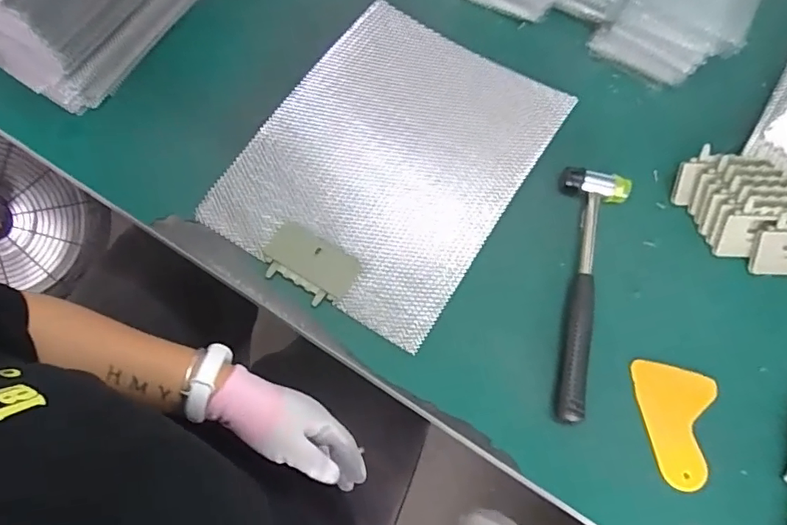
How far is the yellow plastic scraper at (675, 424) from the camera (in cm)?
45.0
